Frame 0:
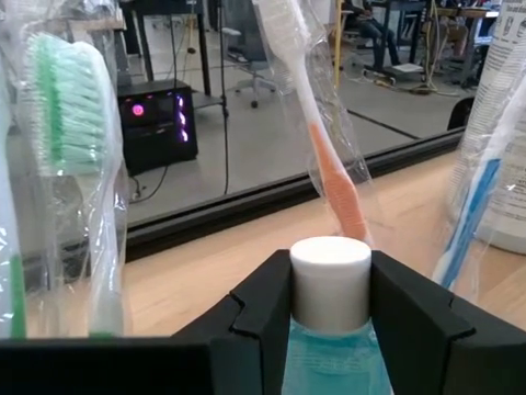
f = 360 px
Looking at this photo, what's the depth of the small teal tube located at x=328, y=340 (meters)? Maybe 0.10 meters.
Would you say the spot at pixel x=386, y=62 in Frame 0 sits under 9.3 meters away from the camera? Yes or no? yes
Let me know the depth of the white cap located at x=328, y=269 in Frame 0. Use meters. Around 0.09 meters.
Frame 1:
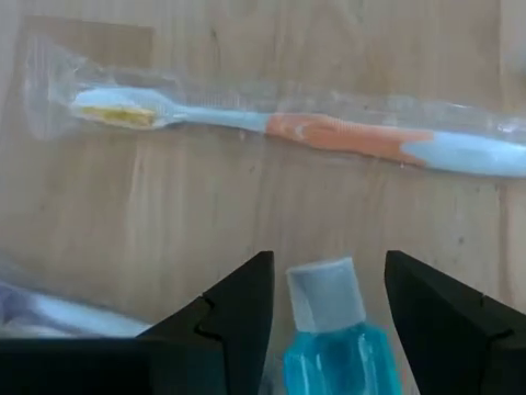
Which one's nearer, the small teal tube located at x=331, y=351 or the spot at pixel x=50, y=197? The small teal tube located at x=331, y=351 is the nearer one.
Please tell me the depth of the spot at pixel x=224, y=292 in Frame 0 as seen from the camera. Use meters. The spot at pixel x=224, y=292 in Frame 0 sits about 0.23 meters away.
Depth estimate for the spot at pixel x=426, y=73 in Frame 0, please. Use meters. About 3.99 meters from the camera.
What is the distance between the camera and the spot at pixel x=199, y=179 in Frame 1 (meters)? That's 0.13 meters.
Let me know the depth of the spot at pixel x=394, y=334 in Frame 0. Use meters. That's 0.08 meters.
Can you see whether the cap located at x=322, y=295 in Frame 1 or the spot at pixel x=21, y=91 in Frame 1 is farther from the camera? The spot at pixel x=21, y=91 in Frame 1.
